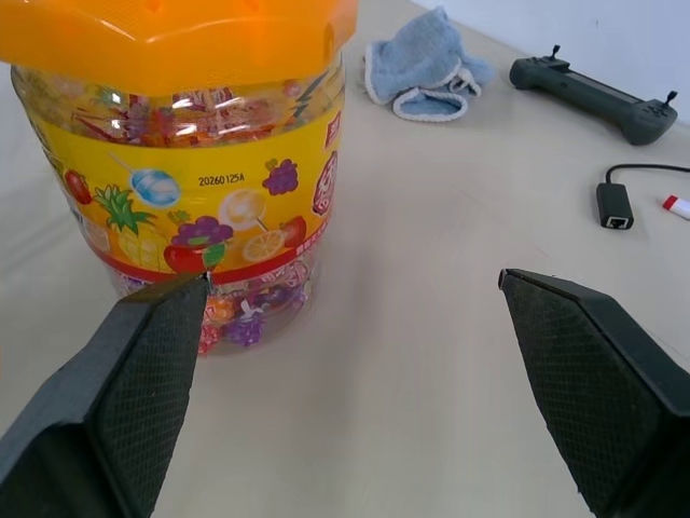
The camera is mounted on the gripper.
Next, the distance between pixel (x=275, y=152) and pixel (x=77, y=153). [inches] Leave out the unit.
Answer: 2.9
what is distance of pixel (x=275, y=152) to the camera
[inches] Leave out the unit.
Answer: 6.7
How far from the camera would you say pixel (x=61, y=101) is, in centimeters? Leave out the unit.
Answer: 14.4
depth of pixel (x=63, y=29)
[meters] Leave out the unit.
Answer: 0.122
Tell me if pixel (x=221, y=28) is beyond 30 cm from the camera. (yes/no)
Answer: no
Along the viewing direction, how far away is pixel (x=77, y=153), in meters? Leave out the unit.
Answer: 0.156
